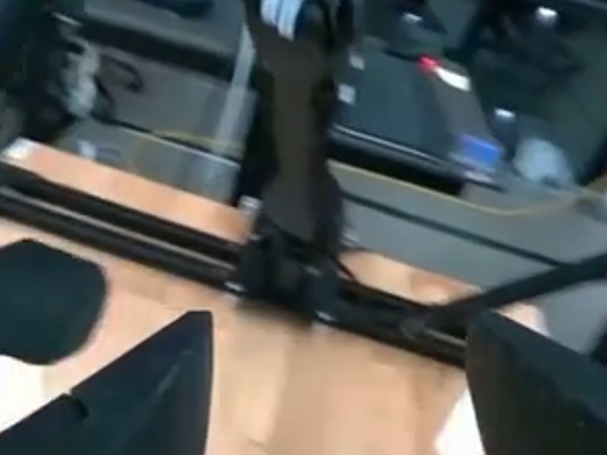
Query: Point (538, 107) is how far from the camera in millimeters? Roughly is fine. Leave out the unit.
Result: 3690
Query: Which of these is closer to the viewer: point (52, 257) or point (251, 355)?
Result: point (52, 257)
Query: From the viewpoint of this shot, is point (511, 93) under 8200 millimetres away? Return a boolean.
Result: true
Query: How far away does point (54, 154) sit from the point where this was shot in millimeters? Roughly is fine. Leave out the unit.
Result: 879
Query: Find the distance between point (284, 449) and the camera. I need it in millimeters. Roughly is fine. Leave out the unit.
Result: 608
